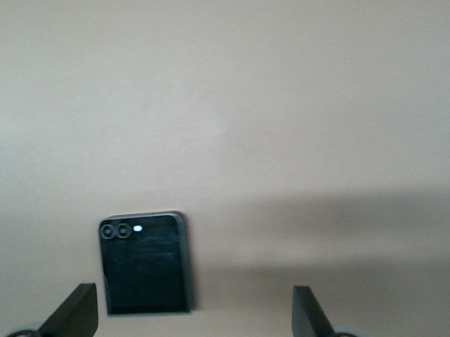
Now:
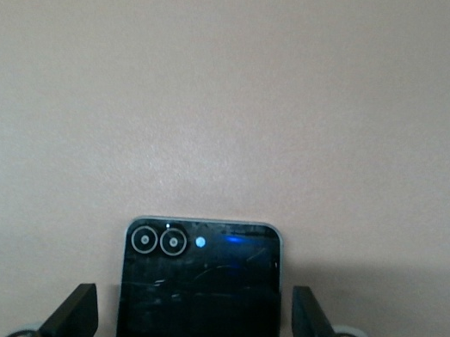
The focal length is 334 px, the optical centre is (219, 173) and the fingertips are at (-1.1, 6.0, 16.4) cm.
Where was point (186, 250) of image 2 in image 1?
[131, 234]
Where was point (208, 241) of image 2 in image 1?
[142, 227]
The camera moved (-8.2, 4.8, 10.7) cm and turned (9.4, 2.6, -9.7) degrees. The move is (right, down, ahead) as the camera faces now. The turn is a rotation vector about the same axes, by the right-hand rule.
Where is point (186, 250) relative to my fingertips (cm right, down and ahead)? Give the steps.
In image 1: (131, 234)
Lens distortion: small
Without the rotation = (131, 234) rotated by (-9.4, -2.6, 9.7) degrees = (96, 276)
Parallax in x = 96 - 186 = -90 px
Pixels from centre = 96 - 219 = -123 px
Depth = (focal length * move right - pixels from centre * move ahead) / parallax = (334 * (-8.2) - (-123) * 10.7) / (-90) = (-2738.8 - (-1316.1)) / (-90) = -1422.7 / (-90) = 15.8 cm
Right of the camera = (x - centre x) * depth / focal length = (186 - 219) * 15.8 / 334 = -1.6 cm
Down from the camera = (y - centre y) * depth / focal length = (250 - 173) * 15.8 / 334 = 3.6 cm
From the fingertips = (right, down, depth) - fingertips = (-1.6, 3.6, 15.8) - (-1.1, 6.0, 16.4) = (-0.5, -2.4, -0.6) cm
Between the fingers? no
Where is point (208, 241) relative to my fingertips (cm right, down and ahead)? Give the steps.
In image 1: (142, 227)
Lens distortion: small
Without the rotation = (142, 227) rotated by (-9.4, -2.6, 9.7) degrees = (109, 270)
Parallax in x = 109 - 208 = -99 px
Pixels from centre = 109 - 219 = -110 px
Depth = (focal length * move right - pixels from centre * move ahead) / parallax = (334 * (-8.2) - (-110) * 10.7) / (-99) = (-2738.8 - (-1177)) / (-99) = -1561.8 / (-99) = 15.8 cm
Right of the camera = (x - centre x) * depth / focal length = (208 - 219) * 15.8 / 334 = -0.5 cm
Down from the camera = (y - centre y) * depth / focal length = (241 - 173) * 15.8 / 334 = 3.2 cm
From the fingertips = (right, down, depth) - fingertips = (-0.5, 3.2, 15.8) - (-1.1, 6.0, 16.4) = (0.6, -2.8, -0.6) cm
Between the fingers? no
